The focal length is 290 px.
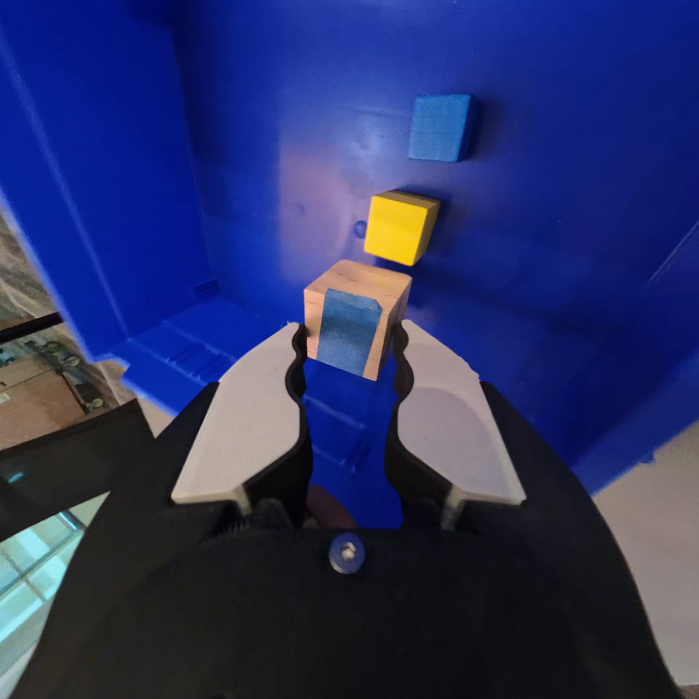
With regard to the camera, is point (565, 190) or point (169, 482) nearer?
point (169, 482)

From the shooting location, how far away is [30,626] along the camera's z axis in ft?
10.27

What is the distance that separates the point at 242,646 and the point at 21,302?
4349 millimetres

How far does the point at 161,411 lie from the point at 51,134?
0.46m

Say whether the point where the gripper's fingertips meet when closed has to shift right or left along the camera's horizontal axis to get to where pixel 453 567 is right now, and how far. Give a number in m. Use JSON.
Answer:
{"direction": "right", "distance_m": 0.017}

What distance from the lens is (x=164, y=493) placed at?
6.2cm

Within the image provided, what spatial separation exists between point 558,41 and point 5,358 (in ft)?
17.84

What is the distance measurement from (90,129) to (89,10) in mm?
47

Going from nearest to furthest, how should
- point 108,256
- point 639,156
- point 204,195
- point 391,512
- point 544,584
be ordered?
1. point 544,584
2. point 639,156
3. point 391,512
4. point 108,256
5. point 204,195

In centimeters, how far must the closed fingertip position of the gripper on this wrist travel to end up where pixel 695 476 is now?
19.4

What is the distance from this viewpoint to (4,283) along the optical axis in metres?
2.87

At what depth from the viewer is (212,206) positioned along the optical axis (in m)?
0.21

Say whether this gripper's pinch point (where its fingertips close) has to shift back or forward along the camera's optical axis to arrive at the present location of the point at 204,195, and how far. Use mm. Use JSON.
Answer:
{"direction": "forward", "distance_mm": 66}

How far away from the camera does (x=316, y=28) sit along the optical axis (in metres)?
0.13

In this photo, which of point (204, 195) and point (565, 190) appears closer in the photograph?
point (565, 190)

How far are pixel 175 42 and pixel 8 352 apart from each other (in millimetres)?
5238

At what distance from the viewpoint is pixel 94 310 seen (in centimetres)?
18.7

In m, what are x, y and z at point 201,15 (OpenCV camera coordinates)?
(-0.075, -0.171, 0.150)

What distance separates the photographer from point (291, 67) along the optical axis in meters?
0.14

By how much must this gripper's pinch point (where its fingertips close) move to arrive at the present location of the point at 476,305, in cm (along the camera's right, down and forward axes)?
(6.8, -1.3, 1.5)

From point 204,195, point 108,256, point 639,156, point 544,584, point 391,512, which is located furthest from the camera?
point 204,195

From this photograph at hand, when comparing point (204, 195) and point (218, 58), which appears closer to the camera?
point (218, 58)

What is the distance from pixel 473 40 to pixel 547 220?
7.3cm

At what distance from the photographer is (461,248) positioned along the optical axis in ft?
0.48

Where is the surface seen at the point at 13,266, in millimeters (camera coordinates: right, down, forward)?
(-2878, -712, 2510)

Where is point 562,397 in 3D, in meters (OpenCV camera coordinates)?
(0.112, 0.025, 0.155)

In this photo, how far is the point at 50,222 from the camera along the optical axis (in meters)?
0.15
